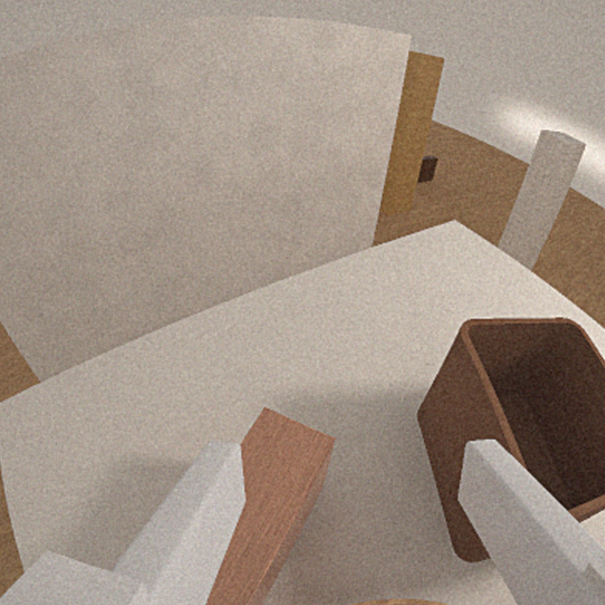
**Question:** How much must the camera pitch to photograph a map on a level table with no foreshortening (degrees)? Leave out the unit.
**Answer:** 48

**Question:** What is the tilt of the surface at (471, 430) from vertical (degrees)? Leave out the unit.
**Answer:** 0

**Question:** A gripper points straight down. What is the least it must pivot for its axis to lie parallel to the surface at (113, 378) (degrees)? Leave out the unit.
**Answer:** 90

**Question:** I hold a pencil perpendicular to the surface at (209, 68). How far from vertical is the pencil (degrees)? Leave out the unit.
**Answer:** 90

